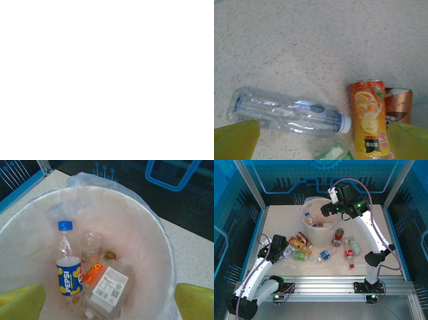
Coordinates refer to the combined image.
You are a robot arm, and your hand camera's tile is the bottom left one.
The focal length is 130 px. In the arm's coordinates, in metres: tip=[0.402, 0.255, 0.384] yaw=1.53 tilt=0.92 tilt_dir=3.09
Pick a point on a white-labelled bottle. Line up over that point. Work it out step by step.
White-labelled bottle: pixel (108, 288)
Going straight down, the gripper lands at: (108, 301)
Error right in the image ≈ 0.003 m
Error up in the image ≈ 0.029 m
Image right, in the arm's axes = (cos(yaw), sin(yaw)) = (cos(1.53), sin(1.53)) = (0.041, 0.999)
Image up, in the arm's axes = (-sin(yaw), cos(yaw)) = (-0.999, 0.041)
Move = error right × image right + error up × image up = 0.003 × (0.041, 0.999) + 0.029 × (-0.999, 0.041) = (-0.029, 0.004) m
New position = tip + move = (0.402, 0.255) + (-0.029, 0.004) = (0.373, 0.259) m
Length of the move = √((-0.029)² + 0.004²) = 0.029 m
Lined up to begin with (within 0.02 m)? 0.029 ≥ 0.02, so no
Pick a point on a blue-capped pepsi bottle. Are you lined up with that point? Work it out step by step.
Blue-capped pepsi bottle: pixel (68, 273)
Going straight down, the gripper lands at: (108, 301)
Error right in the image ≈ -0.087 m
Error up in the image ≈ 0.056 m
Image right, in the arm's axes = (cos(yaw), sin(yaw)) = (cos(1.53), sin(1.53)) = (0.041, 0.999)
Image up, in the arm's axes = (-sin(yaw), cos(yaw)) = (-0.999, 0.041)
Move = error right × image right + error up × image up = -0.087 × (0.041, 0.999) + 0.056 × (-0.999, 0.041) = (-0.060, -0.085) m
New position = tip + move = (0.402, 0.255) + (-0.060, -0.085) = (0.342, 0.170) m
Length of the move = √((-0.060)² + (-0.085)²) = 0.104 m
Lined up (within 0.02 m)? 0.104 ≥ 0.02, so no
